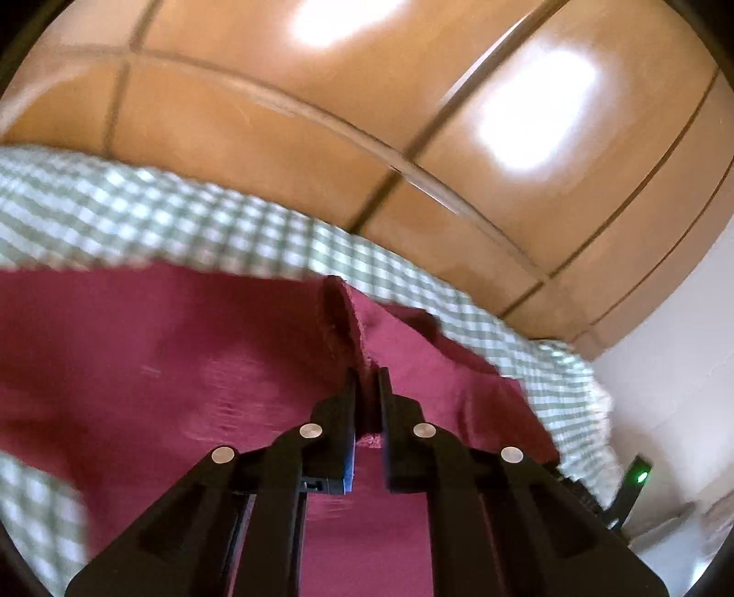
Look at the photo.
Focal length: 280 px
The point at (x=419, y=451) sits 7.2cm from the camera.
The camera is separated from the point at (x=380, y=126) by 29.4cm.
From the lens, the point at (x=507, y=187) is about 36.0cm away.
